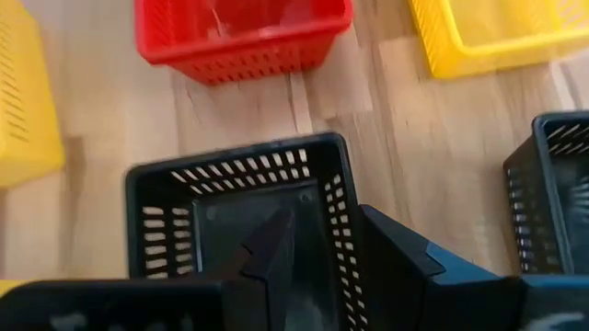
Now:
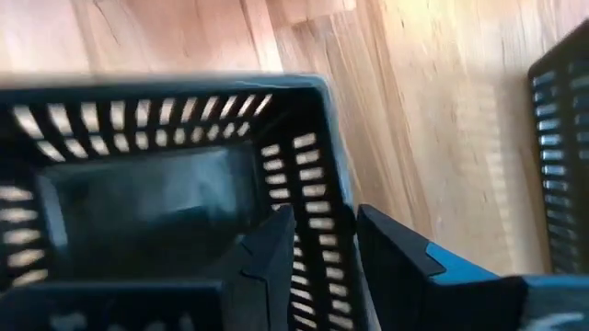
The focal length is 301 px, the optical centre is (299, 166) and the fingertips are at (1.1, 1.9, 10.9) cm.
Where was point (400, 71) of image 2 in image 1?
[404, 157]
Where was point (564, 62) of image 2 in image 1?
[527, 159]
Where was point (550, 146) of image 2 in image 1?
[523, 223]
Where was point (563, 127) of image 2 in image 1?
[527, 208]
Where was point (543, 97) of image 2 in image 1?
[515, 184]
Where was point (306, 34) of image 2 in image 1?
[335, 126]
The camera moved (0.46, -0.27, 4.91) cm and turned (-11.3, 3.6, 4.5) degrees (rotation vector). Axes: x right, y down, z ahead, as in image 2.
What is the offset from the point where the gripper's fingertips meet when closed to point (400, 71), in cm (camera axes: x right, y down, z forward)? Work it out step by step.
In image 1: (404, 157)
Lens distortion: small
Corrected for the turn = (404, 157) rotated by (11.3, -3.6, -4.5) degrees = (382, 90)
Disparity in y = 90 - 71 = 19 px
Pixels from centre = 90 - 166 = -76 px
Depth = (focal length * move down - pixels from centre * move ahead) / disparity = (301 * (-0.27) - (-76) * 4.91) / 19 = (-81.27 - (-373.16)) / 19 = 291.89 / 19 = 15.4 cm
Right of the camera = (x - centre x) * depth / focal length = (400 - 299) * 15.4 / 301 = 5.2 cm
Down from the camera = (y - centre y) * depth / focal length = (71 - 166) * 15.4 / 301 = -4.9 cm
From the fingertips = (right, down, depth) - fingertips = (5.2, -4.9, 15.4) - (1.1, 1.9, 10.9) = (4.1, -6.8, 4.5) cm
Between the fingers? no
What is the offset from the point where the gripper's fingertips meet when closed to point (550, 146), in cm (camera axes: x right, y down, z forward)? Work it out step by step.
In image 1: (523, 223)
Lens distortion: small
Corrected for the turn = (523, 223) rotated by (11.3, -3.6, -4.5) degrees = (494, 146)
Disparity in x = 494 - 550 = -56 px
Pixels from centre = 494 - 299 = 195 px
Depth = (focal length * move right - pixels from centre * move ahead) / disparity = (301 * 0.46 - 195 * 4.91) / (-56) = (138.46 - 957.45) / (-56) = -818.99 / (-56) = 14.6 cm
Right of the camera: about 12.4 cm
Down from the camera: about -1.0 cm
From the fingertips = (right, down, depth) - fingertips = (12.4, -1.0, 14.6) - (1.1, 1.9, 10.9) = (11.3, -2.9, 3.7) cm
Between the fingers? no
